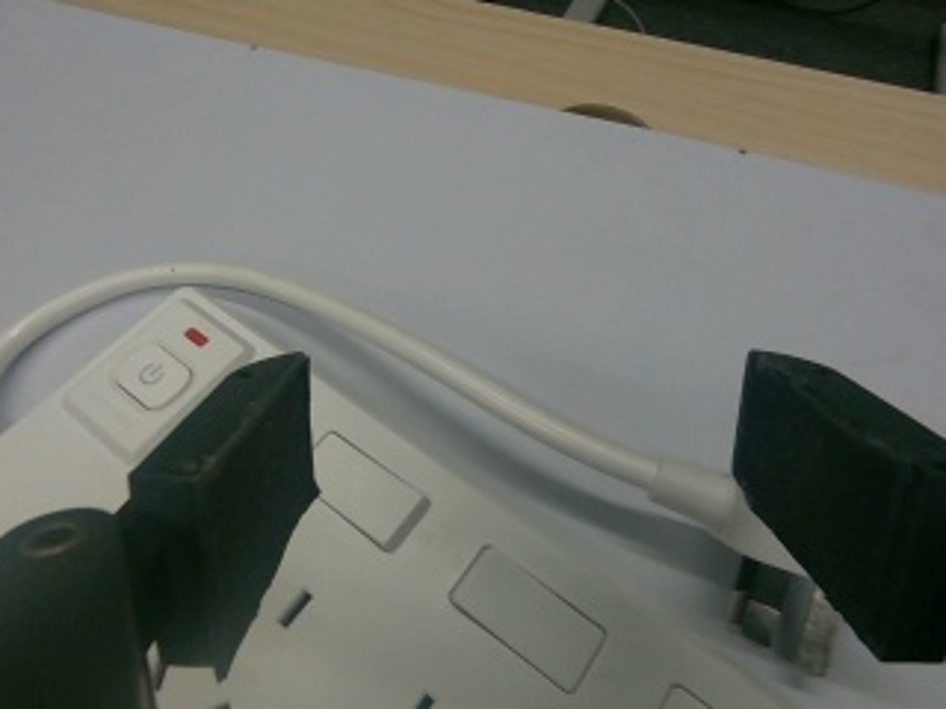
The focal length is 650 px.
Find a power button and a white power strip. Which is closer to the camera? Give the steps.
Power button: pixel (149, 376), depth ≈ 15.4 cm
White power strip: pixel (433, 612), depth ≈ 12.7 cm
Compare the depths: 12.7 < 15.4
Closer: white power strip
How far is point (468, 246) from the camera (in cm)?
21.0
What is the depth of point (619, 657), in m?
0.122
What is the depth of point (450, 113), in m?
0.245
